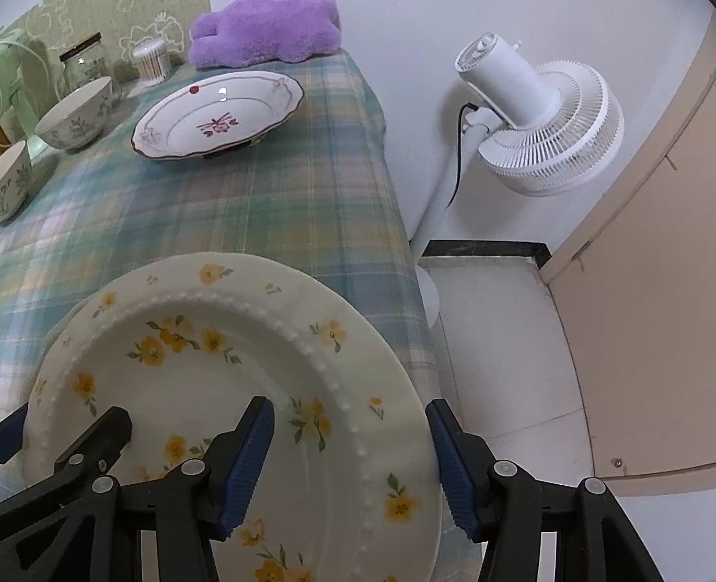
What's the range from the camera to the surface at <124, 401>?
4.8 inches.
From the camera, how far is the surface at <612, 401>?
30.0 inches.
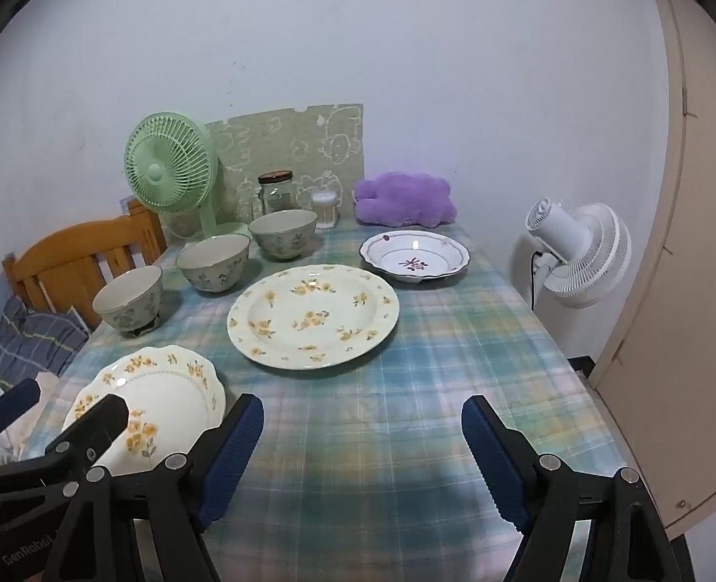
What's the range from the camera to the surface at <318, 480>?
8.3 inches.
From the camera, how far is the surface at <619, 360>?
35.3 inches.
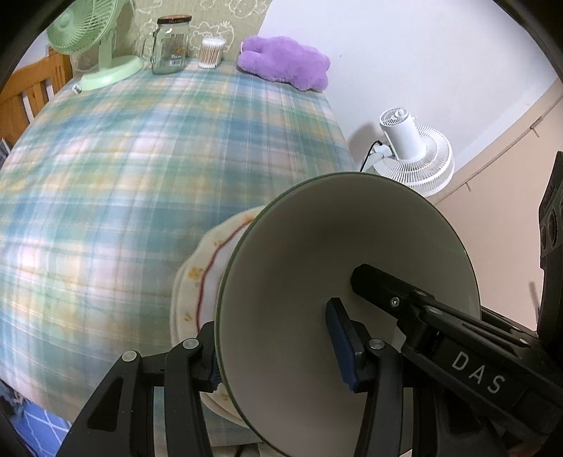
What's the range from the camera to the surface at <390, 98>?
20.6 inches.
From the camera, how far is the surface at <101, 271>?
6.1 inches.
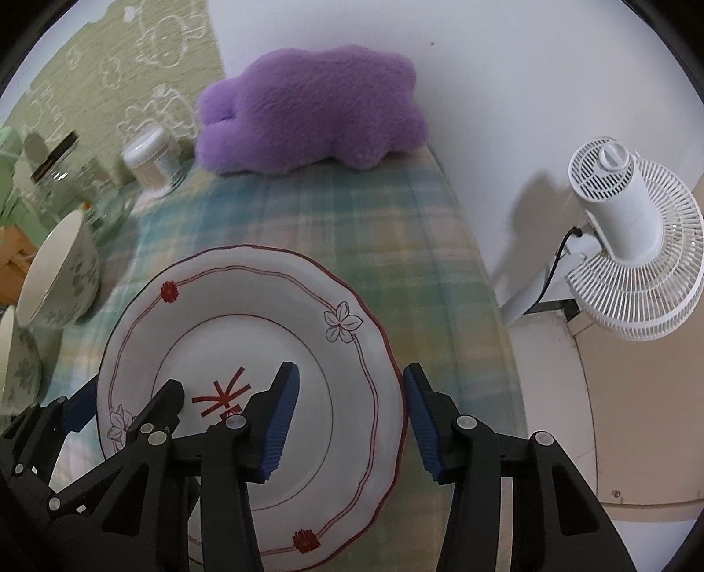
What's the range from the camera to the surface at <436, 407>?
3.2 inches.
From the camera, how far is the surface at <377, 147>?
8.3 inches.
